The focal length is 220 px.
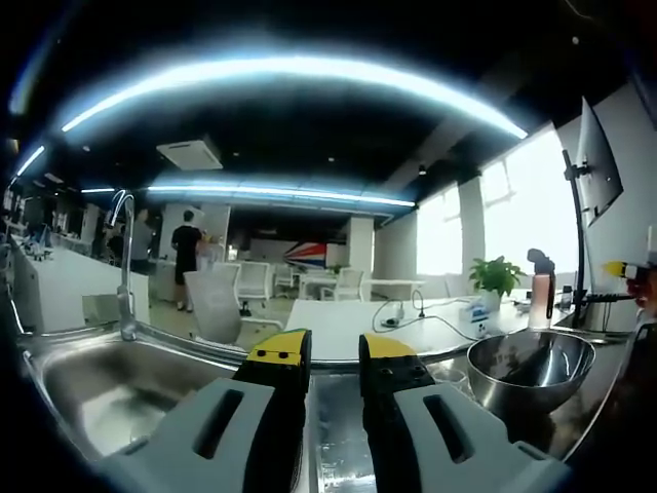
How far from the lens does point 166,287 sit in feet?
10.064

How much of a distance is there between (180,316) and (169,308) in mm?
510

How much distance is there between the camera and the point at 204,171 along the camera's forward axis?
3.498 metres

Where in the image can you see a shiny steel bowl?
(530, 364)

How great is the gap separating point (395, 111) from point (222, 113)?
2269 millimetres

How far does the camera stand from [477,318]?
804 millimetres

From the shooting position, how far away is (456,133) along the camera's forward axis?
258.3 centimetres

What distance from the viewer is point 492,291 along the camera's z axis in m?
0.973

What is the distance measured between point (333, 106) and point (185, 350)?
9.034 feet

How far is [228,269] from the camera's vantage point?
2215 mm

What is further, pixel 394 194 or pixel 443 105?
pixel 394 194

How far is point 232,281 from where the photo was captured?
2304 mm

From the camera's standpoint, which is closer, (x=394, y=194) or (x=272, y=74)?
(x=272, y=74)

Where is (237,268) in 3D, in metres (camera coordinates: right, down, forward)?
(-1.145, 0.383, 2.345)

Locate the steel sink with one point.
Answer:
(113,391)

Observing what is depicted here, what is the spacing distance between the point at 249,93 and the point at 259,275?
2.415m

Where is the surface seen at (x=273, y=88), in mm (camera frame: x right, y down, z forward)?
(-710, -1683, 2006)

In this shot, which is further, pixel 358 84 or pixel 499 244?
pixel 499 244

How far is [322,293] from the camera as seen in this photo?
3.232 meters
